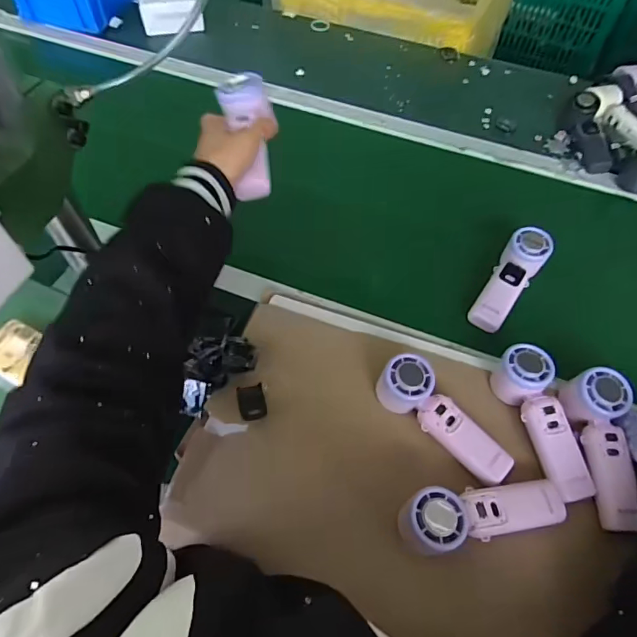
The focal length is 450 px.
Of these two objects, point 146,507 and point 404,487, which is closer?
point 146,507

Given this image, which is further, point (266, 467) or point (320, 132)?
point (320, 132)

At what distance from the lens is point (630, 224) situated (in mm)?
835

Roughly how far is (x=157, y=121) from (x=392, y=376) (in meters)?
0.83

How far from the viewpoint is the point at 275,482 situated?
51.1 centimetres

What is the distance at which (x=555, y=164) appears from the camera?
79.7 cm

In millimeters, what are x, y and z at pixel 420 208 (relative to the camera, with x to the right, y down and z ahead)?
(204, -220, 912)

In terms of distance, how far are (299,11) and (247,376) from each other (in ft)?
3.00

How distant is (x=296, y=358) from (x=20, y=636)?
1.351ft

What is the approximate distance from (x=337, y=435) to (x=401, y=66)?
2.599 ft

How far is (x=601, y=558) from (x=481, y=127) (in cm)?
71.0

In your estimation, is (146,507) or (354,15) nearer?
(146,507)

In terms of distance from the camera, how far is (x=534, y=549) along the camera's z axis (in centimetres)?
47.5

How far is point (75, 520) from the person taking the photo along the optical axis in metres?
0.22

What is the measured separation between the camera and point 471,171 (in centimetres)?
83.0

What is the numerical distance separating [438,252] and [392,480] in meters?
0.52

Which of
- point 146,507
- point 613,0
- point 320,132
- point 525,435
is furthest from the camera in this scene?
point 613,0

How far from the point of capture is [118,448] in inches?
11.19

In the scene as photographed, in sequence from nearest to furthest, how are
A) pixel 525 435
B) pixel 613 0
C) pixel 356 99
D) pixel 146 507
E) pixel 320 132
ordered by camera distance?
pixel 146 507 → pixel 525 435 → pixel 356 99 → pixel 320 132 → pixel 613 0

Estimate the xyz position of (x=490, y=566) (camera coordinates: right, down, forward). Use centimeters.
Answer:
(17.7, 25.4, 46.6)

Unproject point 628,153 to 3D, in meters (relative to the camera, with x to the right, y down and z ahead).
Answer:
(0.516, -0.275, 0.757)

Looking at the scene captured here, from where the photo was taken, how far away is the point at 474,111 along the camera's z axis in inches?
34.04

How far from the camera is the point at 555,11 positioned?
4.572 ft
